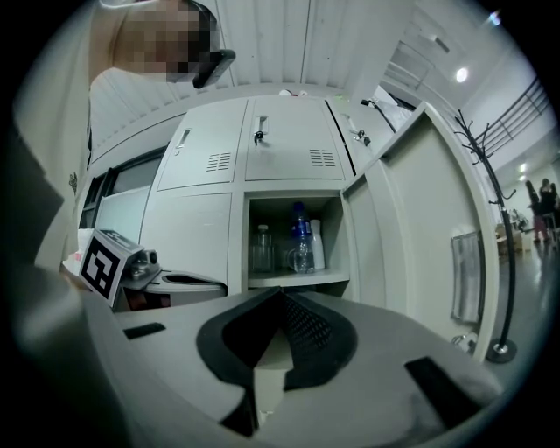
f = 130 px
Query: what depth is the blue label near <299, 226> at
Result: The blue label near <299, 226> sits about 40.9 centimeters away.
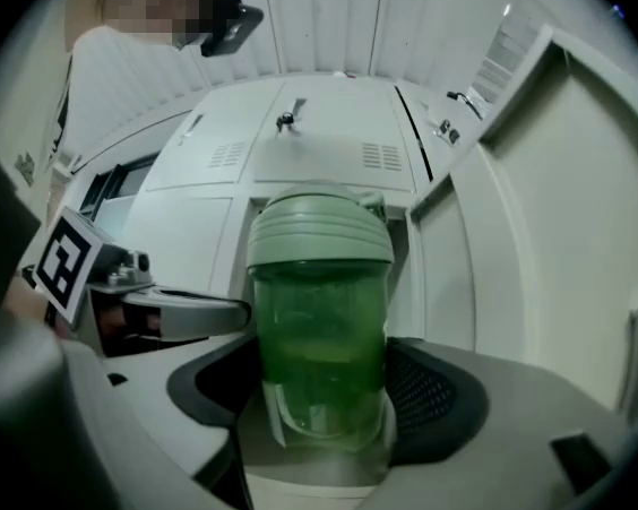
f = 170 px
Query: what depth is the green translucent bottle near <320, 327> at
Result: The green translucent bottle near <320, 327> sits about 6.4 centimeters away.
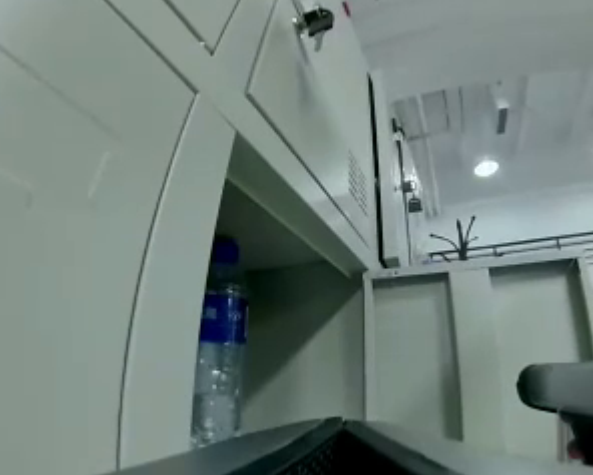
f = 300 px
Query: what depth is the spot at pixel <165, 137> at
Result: The spot at pixel <165, 137> sits about 11.8 centimeters away.
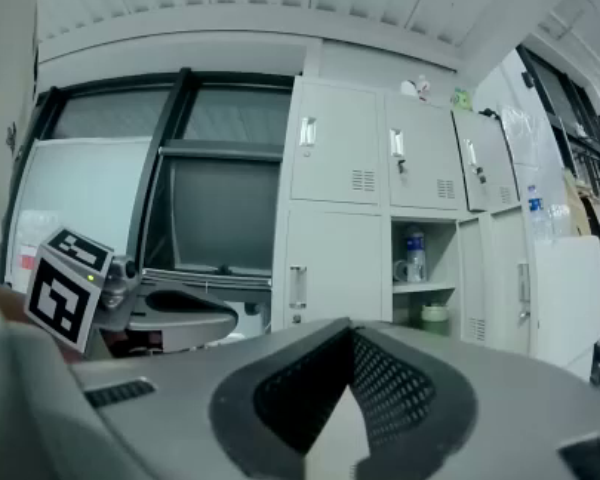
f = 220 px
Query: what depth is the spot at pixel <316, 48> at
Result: The spot at pixel <316, 48> sits about 112.8 centimeters away.
